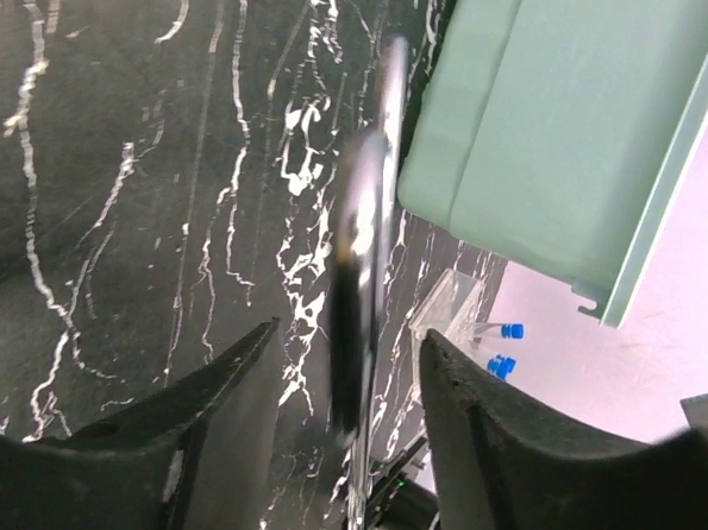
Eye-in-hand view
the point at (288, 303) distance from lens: 26.4 centimeters.
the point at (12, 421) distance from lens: 15.2 centimeters.
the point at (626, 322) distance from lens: 67.9 centimeters.
